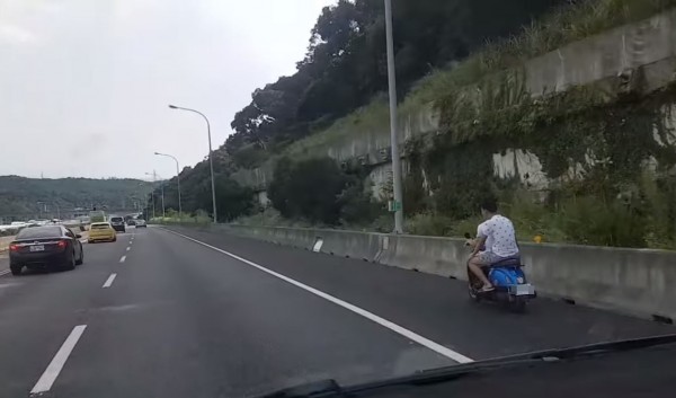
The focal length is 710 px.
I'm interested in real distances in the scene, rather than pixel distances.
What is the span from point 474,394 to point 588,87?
16.3 metres

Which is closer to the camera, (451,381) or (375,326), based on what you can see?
(451,381)

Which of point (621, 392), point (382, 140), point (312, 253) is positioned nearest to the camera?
point (621, 392)

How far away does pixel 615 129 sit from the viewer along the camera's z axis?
1798 cm

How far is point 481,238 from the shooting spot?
10594mm

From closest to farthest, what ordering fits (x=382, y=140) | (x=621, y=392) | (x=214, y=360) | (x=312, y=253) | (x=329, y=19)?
(x=621, y=392) < (x=214, y=360) < (x=312, y=253) < (x=382, y=140) < (x=329, y=19)

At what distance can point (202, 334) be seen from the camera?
30.8ft

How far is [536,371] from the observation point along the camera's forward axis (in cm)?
430

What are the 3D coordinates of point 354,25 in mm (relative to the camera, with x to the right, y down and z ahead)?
(1452, -15422, 63188)

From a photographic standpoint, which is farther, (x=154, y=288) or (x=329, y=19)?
(x=329, y=19)

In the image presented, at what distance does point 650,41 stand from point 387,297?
30.2ft

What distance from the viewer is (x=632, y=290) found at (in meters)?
9.55

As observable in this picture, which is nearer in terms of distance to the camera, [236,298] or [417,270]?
[236,298]

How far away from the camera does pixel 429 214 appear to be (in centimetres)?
2472

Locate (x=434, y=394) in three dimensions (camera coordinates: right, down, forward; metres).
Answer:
(0.52, 1.05, 3.82)

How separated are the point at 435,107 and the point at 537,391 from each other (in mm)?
23420

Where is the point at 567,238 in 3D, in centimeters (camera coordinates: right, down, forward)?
(447, 77, 1387)

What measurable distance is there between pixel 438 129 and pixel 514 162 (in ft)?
15.6

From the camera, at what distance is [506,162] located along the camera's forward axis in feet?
74.6

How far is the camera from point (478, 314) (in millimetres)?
10156

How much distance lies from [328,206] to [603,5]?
17.7 meters

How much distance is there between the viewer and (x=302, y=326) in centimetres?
977

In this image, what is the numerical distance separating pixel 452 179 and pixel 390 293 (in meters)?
13.6
